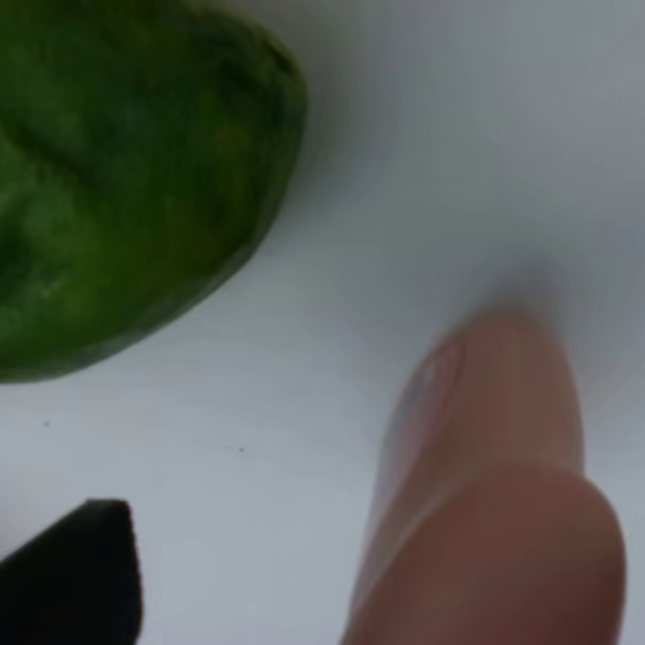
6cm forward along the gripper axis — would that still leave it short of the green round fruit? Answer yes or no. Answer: No.
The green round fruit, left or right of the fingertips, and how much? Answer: Left by 4.3cm.
